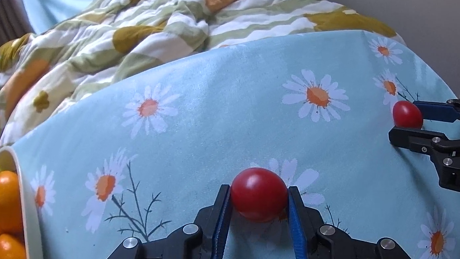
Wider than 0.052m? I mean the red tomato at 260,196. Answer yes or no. no
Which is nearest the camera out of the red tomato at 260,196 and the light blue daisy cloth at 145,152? red tomato
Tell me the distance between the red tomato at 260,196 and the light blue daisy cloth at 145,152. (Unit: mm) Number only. 94
